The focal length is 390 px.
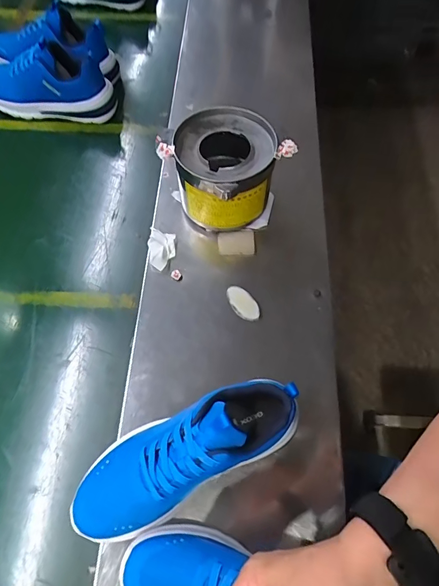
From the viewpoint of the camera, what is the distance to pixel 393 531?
0.867 ft

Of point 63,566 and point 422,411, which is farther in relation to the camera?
point 422,411

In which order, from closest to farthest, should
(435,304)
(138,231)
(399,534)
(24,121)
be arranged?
1. (399,534)
2. (138,231)
3. (24,121)
4. (435,304)

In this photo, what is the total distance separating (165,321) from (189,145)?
0.812 feet

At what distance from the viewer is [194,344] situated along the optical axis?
1.726ft

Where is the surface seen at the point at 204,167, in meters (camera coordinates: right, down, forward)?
(-0.020, -0.170, 0.529)

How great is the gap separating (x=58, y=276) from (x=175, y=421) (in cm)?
34.9

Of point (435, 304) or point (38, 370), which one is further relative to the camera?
point (435, 304)

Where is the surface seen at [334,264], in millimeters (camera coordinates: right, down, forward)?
(423, -103, 1435)

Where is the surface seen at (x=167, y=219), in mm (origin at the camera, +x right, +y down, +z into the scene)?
(-81, -115, 616)

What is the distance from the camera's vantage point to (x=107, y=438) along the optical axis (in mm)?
491

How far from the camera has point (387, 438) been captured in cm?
107.2

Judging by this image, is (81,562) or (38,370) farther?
(38,370)

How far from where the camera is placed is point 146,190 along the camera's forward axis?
648 mm

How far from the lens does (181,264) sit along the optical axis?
22.96 inches

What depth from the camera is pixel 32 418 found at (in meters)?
0.507

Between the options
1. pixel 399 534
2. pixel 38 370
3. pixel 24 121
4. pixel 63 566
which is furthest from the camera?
pixel 24 121

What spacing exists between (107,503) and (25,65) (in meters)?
0.690

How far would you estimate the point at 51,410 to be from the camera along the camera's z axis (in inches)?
20.09

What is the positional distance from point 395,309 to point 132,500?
3.874 ft

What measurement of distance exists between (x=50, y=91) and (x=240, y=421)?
2.089ft

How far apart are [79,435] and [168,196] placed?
375 mm

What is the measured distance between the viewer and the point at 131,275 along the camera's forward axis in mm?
597
